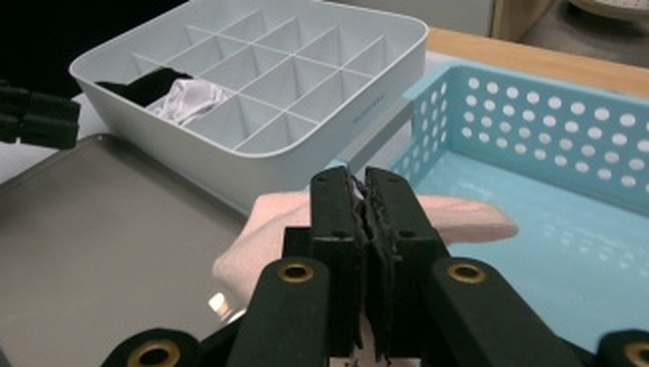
From the lens, the spot at pixel (38,56) is about 102 cm away.
The spot at pixel (186,298) and the spot at pixel (26,238) sit about 18 cm from each other.
The depth gap between the spot at pixel (184,68) and the farther spot at pixel (600,34) is 115 cm.
The estimated depth of the spot at pixel (382,298) from the camera is 8 cm.
Looking through the camera, the spot at pixel (26,238) is about 37 cm away.
